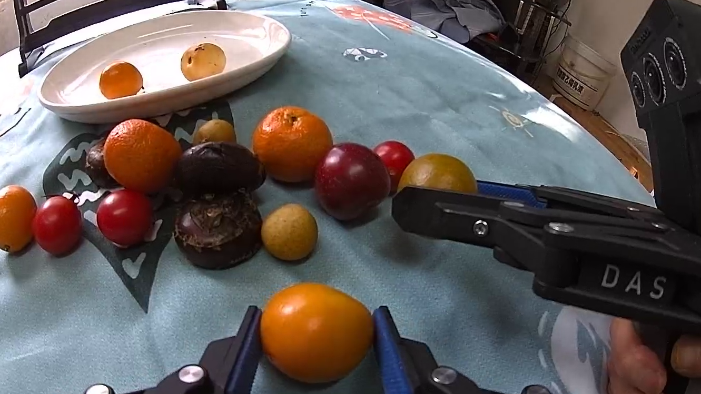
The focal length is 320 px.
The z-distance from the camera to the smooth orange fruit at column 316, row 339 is 100 mm.
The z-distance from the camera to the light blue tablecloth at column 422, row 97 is 263 mm.
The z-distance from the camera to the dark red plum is 154 mm.
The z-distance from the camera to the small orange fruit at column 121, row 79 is 199 mm.
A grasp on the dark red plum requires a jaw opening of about 39 mm.
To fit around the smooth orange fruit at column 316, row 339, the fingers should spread 39 mm.
